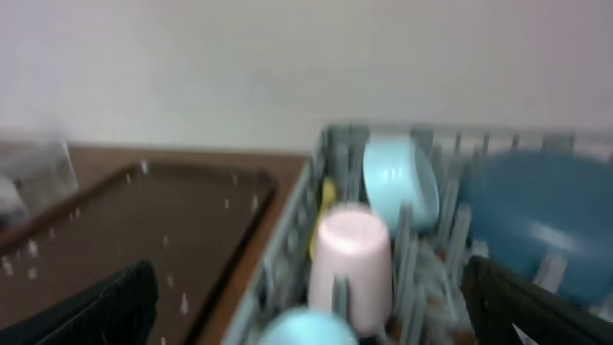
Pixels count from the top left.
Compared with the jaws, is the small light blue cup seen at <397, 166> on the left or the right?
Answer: right
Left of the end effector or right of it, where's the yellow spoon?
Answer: right
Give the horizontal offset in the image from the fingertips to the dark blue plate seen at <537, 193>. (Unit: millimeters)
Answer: right 226mm
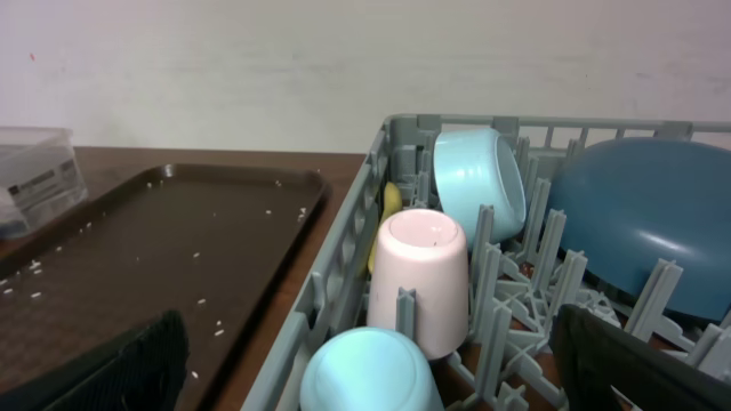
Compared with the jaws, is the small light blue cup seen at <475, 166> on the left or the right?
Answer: right
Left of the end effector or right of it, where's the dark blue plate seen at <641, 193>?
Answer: right
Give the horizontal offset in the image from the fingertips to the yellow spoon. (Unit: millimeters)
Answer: right 32mm
